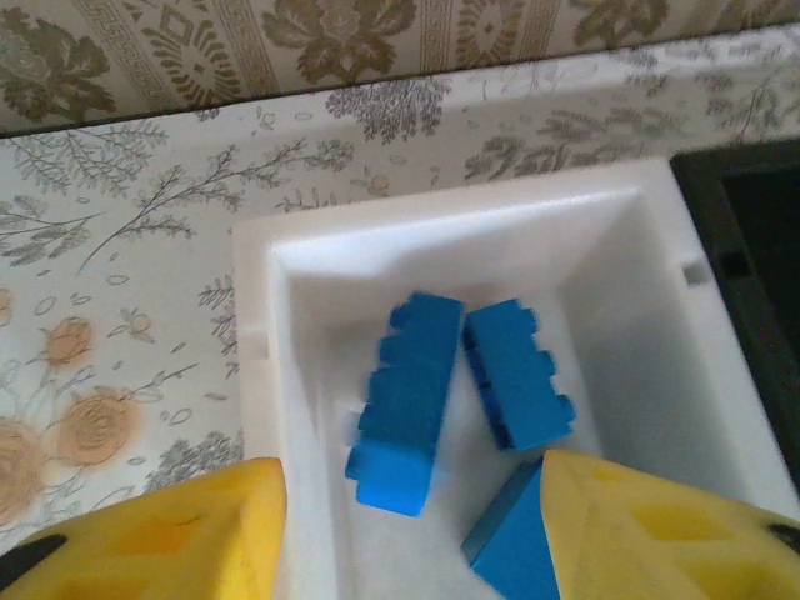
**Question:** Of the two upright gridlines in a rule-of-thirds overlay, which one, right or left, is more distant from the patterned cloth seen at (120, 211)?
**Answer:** right

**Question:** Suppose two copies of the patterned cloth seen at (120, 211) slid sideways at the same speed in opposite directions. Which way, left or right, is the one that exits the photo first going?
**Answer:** left

